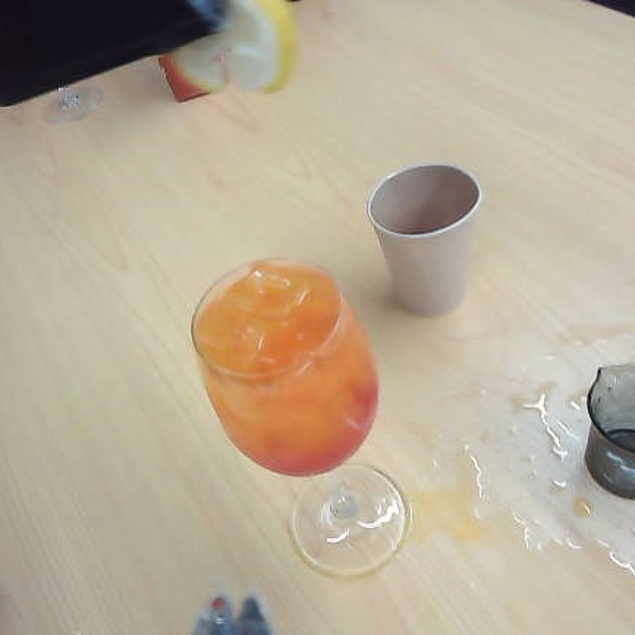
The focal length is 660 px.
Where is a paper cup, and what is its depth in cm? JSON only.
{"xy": [424, 236], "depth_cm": 43.2}
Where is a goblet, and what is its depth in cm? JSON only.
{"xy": [288, 368], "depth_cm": 25.4}
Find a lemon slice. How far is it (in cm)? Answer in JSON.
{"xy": [250, 44], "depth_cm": 22.9}
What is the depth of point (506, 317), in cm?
49.5
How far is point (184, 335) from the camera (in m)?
0.556
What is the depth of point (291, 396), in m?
0.259
